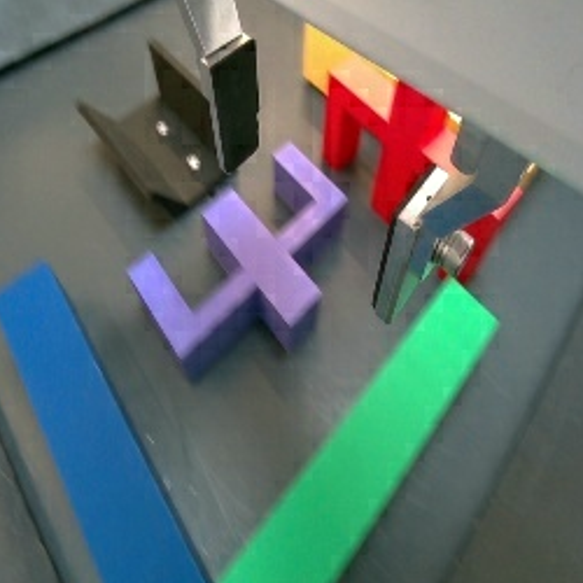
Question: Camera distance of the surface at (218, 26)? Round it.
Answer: Approximately 0.14 m

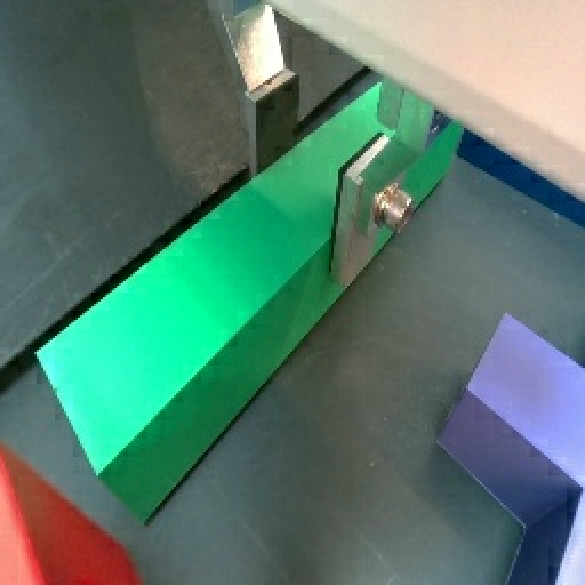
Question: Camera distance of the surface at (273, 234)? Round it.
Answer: Approximately 0.14 m

